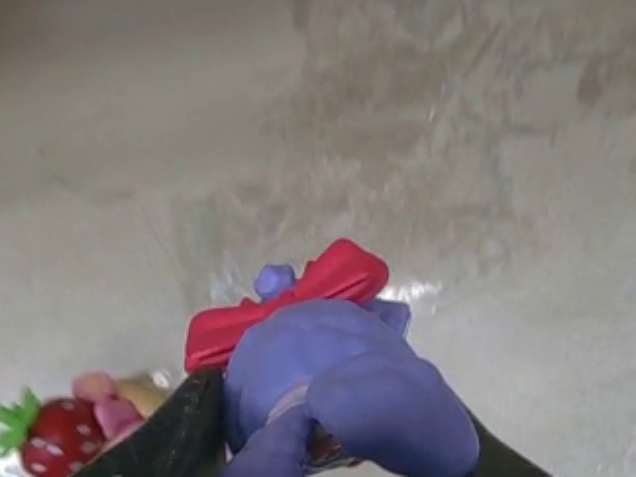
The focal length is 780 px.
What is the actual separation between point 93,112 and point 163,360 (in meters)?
0.114

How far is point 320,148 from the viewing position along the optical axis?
0.327 metres

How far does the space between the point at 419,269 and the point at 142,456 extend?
0.732 ft

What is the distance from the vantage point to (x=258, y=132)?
13.06 inches

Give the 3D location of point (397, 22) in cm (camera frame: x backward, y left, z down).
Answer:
(-33.2, -3.3, -9.0)

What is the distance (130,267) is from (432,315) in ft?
0.421

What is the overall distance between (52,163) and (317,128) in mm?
118

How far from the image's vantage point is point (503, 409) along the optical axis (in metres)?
0.297

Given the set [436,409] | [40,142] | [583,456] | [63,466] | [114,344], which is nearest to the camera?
[436,409]

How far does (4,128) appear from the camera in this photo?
0.349 m

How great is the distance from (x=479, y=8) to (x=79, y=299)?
208 mm

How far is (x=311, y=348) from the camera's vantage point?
4.91 inches

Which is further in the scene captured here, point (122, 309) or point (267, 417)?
point (122, 309)

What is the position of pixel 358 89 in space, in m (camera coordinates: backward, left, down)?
(-0.329, -0.017, -0.062)

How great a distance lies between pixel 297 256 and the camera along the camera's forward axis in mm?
319

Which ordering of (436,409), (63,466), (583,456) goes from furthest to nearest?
(583,456)
(63,466)
(436,409)

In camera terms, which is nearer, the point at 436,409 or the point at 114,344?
the point at 436,409

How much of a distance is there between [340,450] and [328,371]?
14 mm

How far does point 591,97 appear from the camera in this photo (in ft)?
1.034

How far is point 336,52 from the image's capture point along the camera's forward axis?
334 millimetres

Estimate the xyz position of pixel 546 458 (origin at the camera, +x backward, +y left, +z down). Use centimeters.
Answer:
(-29.2, -8.8, 8.5)

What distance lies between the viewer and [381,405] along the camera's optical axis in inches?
3.91

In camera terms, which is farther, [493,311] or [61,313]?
[61,313]
